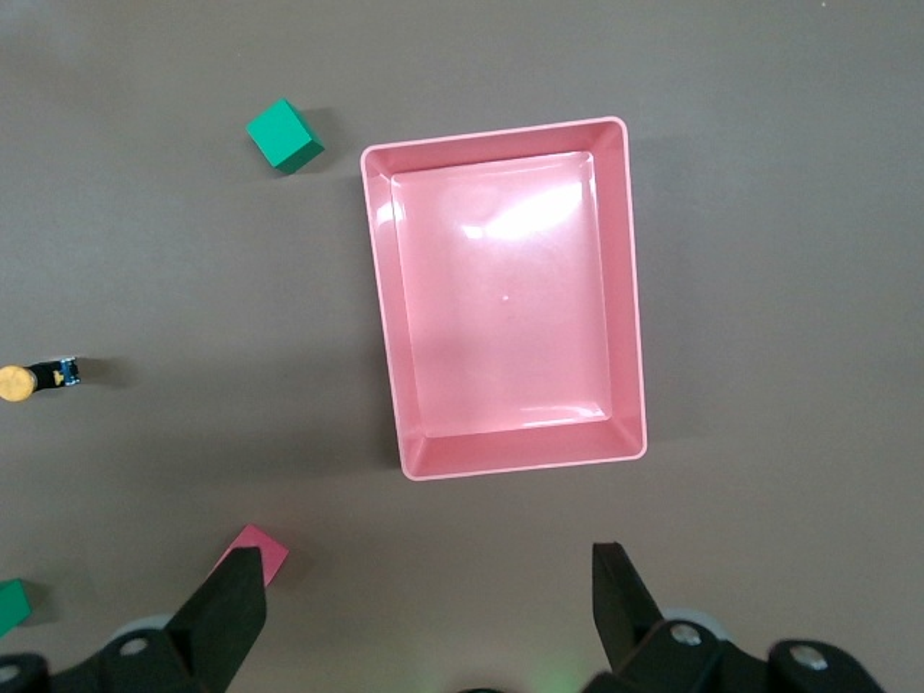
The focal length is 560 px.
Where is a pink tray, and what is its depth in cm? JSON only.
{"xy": [501, 230], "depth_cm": 61.0}
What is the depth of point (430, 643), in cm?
69.6
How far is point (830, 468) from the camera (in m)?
0.64
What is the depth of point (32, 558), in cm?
69.3
